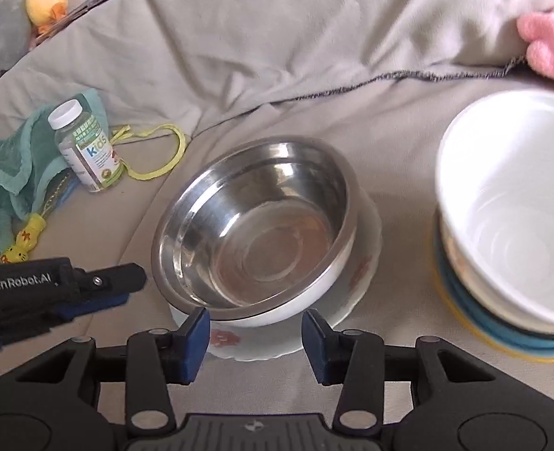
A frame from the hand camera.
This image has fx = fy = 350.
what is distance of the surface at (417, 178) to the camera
12.7 in.
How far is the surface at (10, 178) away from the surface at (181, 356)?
25.6 in.
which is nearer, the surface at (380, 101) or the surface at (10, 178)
The surface at (380, 101).
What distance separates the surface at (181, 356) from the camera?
3.7 in.
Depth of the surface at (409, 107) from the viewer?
15.6 in.
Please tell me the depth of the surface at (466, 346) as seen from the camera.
8.3 in.
